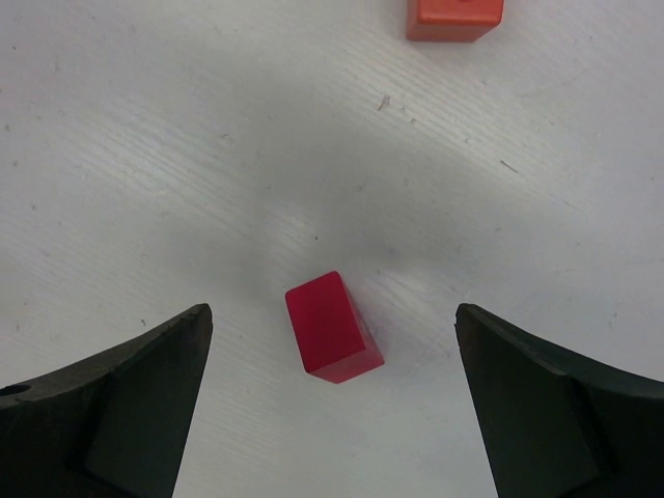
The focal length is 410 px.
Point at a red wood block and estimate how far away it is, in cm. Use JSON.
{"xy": [332, 327], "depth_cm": 18.3}
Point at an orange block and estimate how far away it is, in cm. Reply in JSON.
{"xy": [453, 16], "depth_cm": 13.9}
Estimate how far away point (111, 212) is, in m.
0.191
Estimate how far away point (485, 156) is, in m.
0.180
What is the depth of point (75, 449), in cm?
7.1
